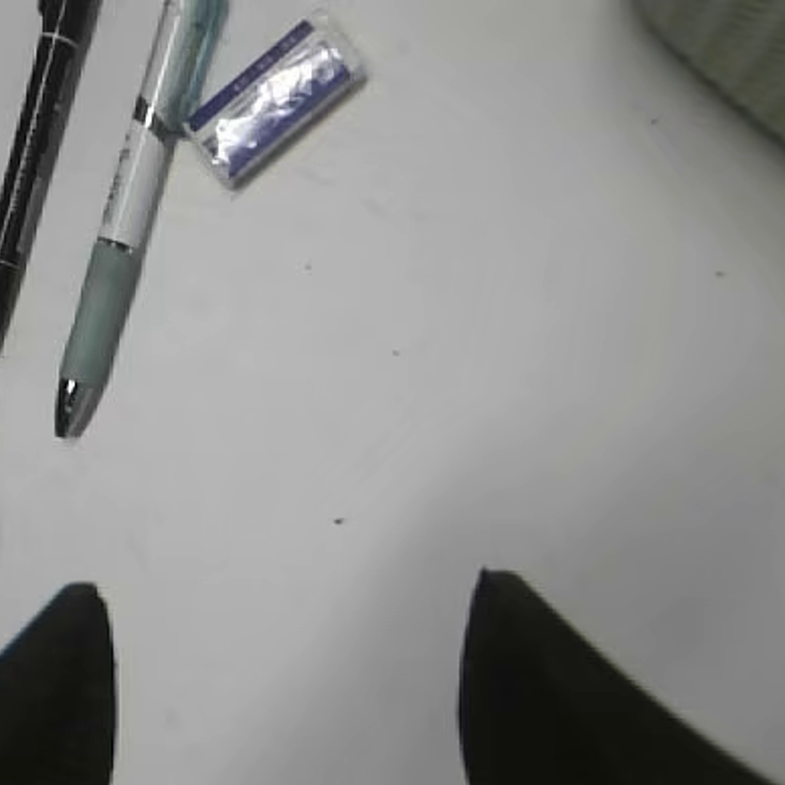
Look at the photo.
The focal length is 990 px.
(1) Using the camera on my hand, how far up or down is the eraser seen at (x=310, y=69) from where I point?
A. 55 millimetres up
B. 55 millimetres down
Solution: A. 55 millimetres up
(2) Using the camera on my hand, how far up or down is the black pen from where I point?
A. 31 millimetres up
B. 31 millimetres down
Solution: A. 31 millimetres up
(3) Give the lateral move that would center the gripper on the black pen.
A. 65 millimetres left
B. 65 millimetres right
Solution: A. 65 millimetres left
